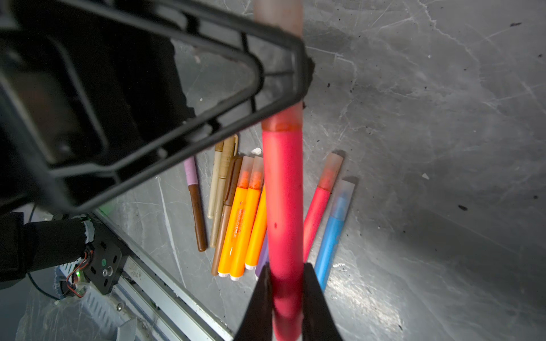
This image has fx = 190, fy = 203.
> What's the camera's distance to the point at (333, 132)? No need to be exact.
21 centimetres
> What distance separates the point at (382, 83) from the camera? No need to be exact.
20 centimetres
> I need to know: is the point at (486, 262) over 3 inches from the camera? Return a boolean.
true
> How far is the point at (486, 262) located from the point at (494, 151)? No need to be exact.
9 centimetres
